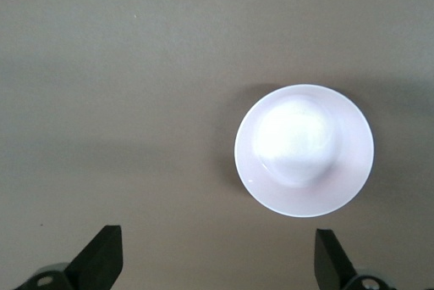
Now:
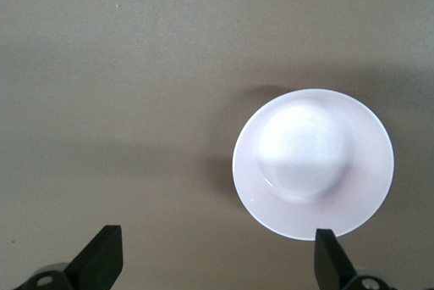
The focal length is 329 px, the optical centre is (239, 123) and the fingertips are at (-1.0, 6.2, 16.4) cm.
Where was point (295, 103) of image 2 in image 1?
[290, 98]
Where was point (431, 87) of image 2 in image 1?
[410, 88]
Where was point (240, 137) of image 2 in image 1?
[241, 127]
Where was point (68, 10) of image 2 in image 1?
[93, 21]
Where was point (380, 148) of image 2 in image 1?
[363, 138]
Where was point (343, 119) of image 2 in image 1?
[331, 113]
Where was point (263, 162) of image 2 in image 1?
[261, 150]
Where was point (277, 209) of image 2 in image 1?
[274, 191]
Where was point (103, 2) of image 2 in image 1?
[123, 14]
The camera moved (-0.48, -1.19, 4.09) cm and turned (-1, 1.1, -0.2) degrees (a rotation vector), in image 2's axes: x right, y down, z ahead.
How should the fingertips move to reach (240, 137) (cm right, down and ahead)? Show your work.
In image 1: (241, 127)
Lens distortion: small
Without the rotation = (241, 127) rotated by (1, -1.1, 0.2) degrees = (235, 121)
Shift in y = 121 − 137 = -16 px
Pixels from centre = 121 − 123 = -2 px
Depth = (focal length × move down − pixels from centre × move ahead) / shift = (329 × (-1.19) − (-2) × 4.09) / (-16) = (-391.51 − (-8.18)) / (-16) = -383.33 / (-16) = 24.0 cm
Right of the camera = (x − centre x) × depth / focal length = (240 − 239) × 24.0 / 329 = 0.1 cm
Down from the camera = (y − centre y) × depth / focal length = (137 − 123) × 24.0 / 329 = 1.0 cm
Offset = (right, down, depth) − fingertips = (0.1, 1.0, 24.0) − (-1.0, 6.2, 16.4) = (1.1, -5.2, 7.6) cm
Would closing now pinch that exact spot? no
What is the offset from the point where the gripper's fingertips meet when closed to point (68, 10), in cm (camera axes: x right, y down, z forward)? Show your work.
In image 1: (93, 21)
Lens distortion: small
Without the rotation = (93, 21) rotated by (1, -1.1, 0.2) degrees = (85, 13)
Shift in x = 85 − 68 = 17 px
Pixels from centre = 85 − 239 = -154 px
Depth = (focal length × move right − pixels from centre × move ahead) / shift = (329 × (-0.48) − (-154) × 4.09) / 17 = (-157.92 − (-629.86)) / 17 = 471.94 / 17 = 27.8 cm
Right of the camera ≈ -14.6 cm
Down from the camera ≈ -9.6 cm
Offset = (right, down, depth) − fingertips = (-14.6, -9.6, 27.8) − (-1.0, 6.2, 16.4) = (-13.6, -15.8, 11.4) cm
Would closing now pinch that exact spot? no
